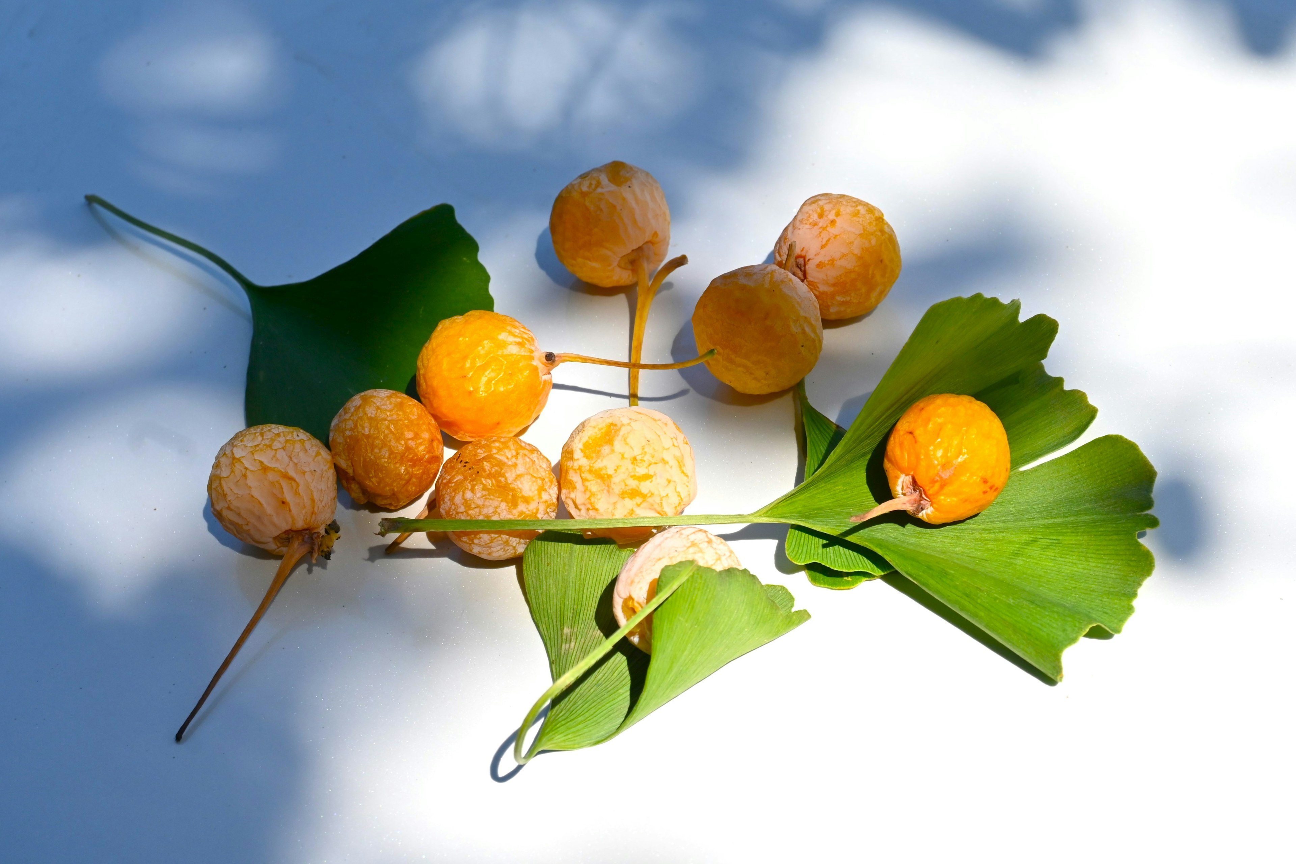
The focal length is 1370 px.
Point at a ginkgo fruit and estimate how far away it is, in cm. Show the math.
Position in the image: (271, 507)
Edges: (178, 740), (292, 426)
Apparent size = sqrt((292 - 178)^2 + (740 - 426)^2) = 334 px
Real size ≈ 6.1 cm
Distance from the camera = focal length * real size / apparent size = 1370 * 6.1 / 334 = 25.0 cm
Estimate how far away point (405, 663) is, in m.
0.253
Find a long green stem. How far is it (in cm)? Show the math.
Position in the image: (565, 525)
Edges: (379, 529), (787, 521)
Apparent size = sqrt((787 - 379)^2 + (529 - 521)^2) = 408 px
Real size ≈ 7.1 cm
Distance from the camera = focal length * real size / apparent size = 1370 * 7.1 / 408 = 23.8 cm
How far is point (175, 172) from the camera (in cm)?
34.1
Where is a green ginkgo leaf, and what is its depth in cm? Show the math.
Position in the image: (999, 548)
Edges: (382, 522), (1150, 507)
Apparent size = sqrt((1150 - 382)^2 + (522 - 507)^2) = 768 px
Real size ≈ 14.0 cm
Distance from the camera = focal length * real size / apparent size = 1370 * 14.0 / 768 = 25.0 cm
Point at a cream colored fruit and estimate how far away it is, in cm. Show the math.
Position in the image: (627, 469)
Edges: (561, 478), (692, 459)
Apparent size = sqrt((692 - 561)^2 + (478 - 459)^2) = 132 px
Real size ≈ 2.4 cm
Distance from the camera = focal length * real size / apparent size = 1370 * 2.4 / 132 = 24.9 cm
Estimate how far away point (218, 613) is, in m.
0.259
